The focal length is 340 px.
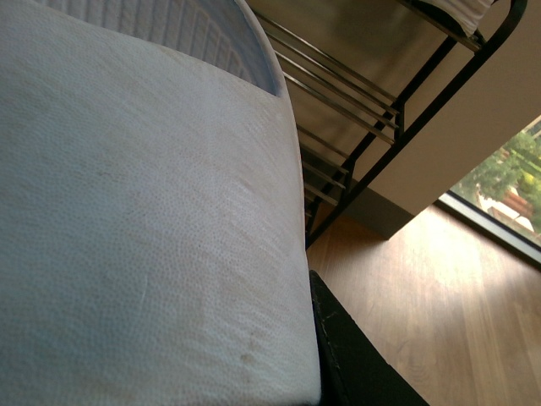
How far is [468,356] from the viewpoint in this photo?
0.750 metres

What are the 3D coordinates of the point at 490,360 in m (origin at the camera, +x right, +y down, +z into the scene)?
(0.508, 0.355, 0.771)

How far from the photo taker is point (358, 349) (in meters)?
0.067

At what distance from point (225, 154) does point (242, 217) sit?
1.3 centimetres

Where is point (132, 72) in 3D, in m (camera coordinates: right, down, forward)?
(-0.026, -0.026, 0.064)

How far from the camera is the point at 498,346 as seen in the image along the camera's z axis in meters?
0.811

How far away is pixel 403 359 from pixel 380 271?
198mm

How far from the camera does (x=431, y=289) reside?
832mm

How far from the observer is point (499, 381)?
0.744 meters

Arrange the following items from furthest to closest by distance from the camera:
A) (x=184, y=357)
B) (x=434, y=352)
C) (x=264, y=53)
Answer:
(x=434, y=352) > (x=264, y=53) > (x=184, y=357)

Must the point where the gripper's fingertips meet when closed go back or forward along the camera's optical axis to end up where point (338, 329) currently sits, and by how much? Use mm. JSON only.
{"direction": "back", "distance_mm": 30}

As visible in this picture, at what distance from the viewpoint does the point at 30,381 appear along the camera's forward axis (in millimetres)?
51

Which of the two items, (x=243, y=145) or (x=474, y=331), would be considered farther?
(x=474, y=331)

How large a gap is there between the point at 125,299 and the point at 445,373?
817 mm

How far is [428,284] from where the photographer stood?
0.842 meters

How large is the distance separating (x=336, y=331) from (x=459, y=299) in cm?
93.9

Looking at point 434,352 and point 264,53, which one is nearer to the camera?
point 264,53

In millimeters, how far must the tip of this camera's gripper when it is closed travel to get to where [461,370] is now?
808

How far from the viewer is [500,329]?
2.803 feet

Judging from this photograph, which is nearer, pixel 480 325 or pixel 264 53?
pixel 264 53

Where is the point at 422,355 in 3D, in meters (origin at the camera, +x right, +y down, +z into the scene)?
(0.317, 0.311, 0.698)

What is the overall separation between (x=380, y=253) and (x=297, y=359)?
82.6cm

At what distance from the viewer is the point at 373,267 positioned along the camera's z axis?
79.5 cm

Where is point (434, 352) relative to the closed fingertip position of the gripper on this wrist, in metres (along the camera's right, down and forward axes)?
(0.345, 0.290, 0.617)

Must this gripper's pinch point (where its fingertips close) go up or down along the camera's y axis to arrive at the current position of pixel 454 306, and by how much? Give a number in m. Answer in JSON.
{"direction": "down", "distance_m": 0.225}

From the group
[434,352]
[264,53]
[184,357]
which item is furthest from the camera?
[434,352]
